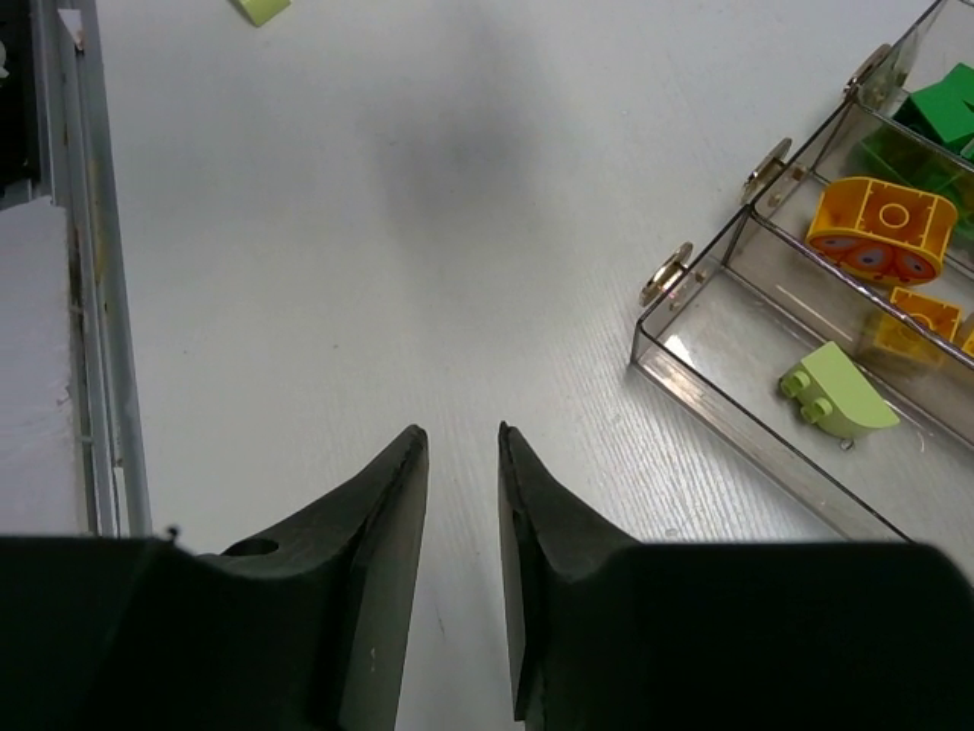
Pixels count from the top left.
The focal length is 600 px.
**Lateral offset, tool tip to the pale yellow-green lego near (837, 396)?
(A) 17 centimeters to the right
(B) 17 centimeters to the left**
A

**How much farther forward along the approach axis is the pale yellow-green lego near (837, 396) than the fingertips?
(A) 28 centimeters
(B) 19 centimeters
(C) 13 centimeters
(D) 9 centimeters**
D

